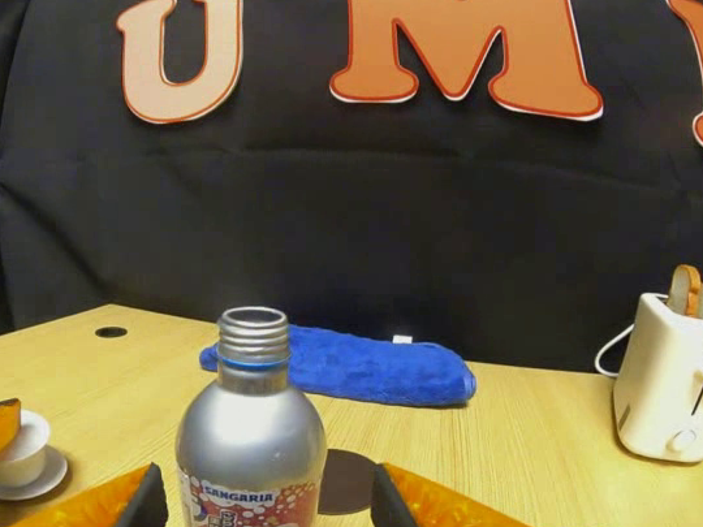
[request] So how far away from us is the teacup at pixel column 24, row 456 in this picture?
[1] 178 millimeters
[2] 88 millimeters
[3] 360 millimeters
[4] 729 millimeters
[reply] [1] 178 millimeters
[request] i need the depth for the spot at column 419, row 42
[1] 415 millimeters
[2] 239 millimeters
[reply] [1] 415 millimeters
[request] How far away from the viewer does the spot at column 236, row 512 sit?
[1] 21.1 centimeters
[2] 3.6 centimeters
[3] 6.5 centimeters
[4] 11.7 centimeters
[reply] [4] 11.7 centimeters
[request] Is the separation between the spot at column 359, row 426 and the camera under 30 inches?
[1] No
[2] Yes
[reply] [2] Yes
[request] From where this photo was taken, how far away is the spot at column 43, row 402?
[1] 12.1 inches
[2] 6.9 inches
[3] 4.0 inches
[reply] [1] 12.1 inches
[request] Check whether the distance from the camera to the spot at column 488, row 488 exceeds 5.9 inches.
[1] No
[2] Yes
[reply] [2] Yes
